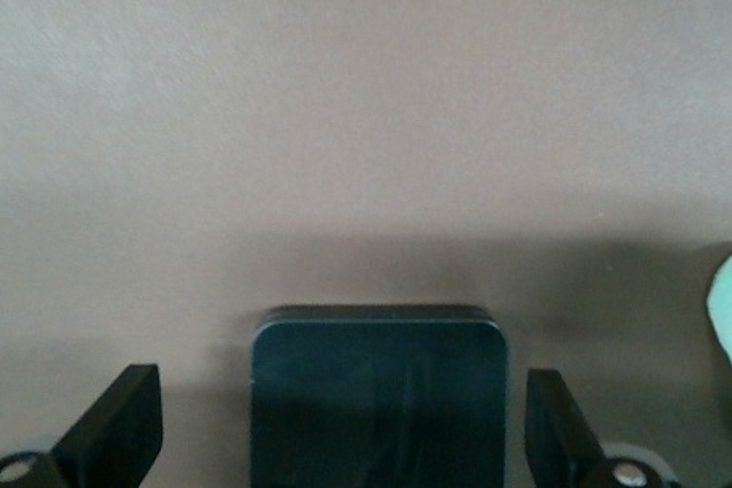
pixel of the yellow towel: not in the image
pixel of the black phone: <377, 429>
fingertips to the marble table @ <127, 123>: not in frame
